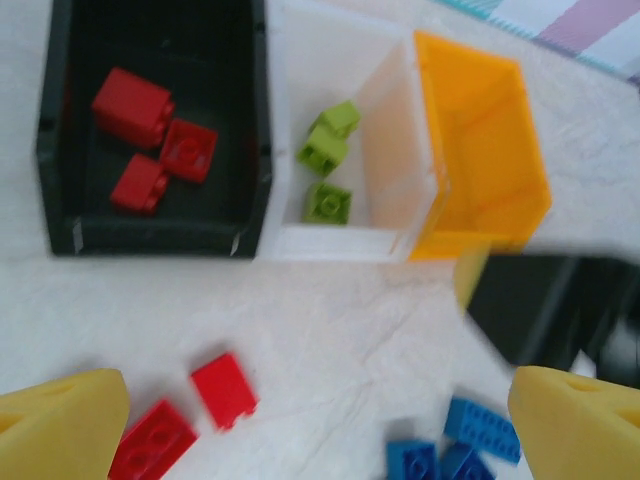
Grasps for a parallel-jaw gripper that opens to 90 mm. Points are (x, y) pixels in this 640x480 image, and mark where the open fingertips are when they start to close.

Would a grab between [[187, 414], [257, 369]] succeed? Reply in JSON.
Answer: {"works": true}

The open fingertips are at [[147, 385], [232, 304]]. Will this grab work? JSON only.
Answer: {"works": false, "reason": "misses"}

